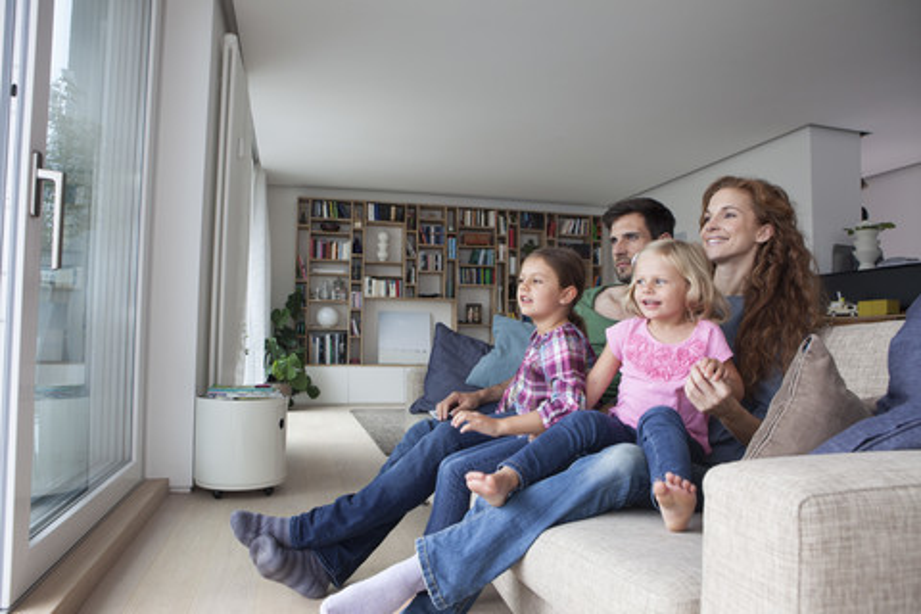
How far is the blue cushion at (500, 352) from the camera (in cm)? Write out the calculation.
Endpoints: (512, 317), (480, 388)
Actual size ≈ 32.7 cm
Size in the image = √((512 - 480)² + (388 - 317)²) = 78 px
Focal length ≈ 660 px
Depth = focal length × actual size / size in the image = 660 × 32.7 / 78 = 276.7 cm
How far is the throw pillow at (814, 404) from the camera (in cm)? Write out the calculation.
Endpoints: (744, 459), (848, 388)
Actual size ≈ 21.2 cm
Size in the image = √((848 - 744)² + (459 - 388)²) = 126 px
Depth = focal length × actual size / size in the image = 660 × 21.2 / 126 = 111.0 cm
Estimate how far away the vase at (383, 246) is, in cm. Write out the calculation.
Endpoints: (383, 230), (382, 262)
Actual size ≈ 38.0 cm
Size in the image = √((383 - 382)² + (262 - 230)²) = 32 px
Depth = focal length × actual size / size in the image = 660 × 38.0 / 32 = 783.8 cm
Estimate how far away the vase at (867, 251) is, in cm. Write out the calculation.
Endpoints: (866, 227), (868, 269)
Actual size ≈ 31.0 cm
Size in the image = √((868 - 866)² + (269 - 227)²) = 42 px
Depth = focal length × actual size / size in the image = 660 × 31.0 / 42 = 487.1 cm
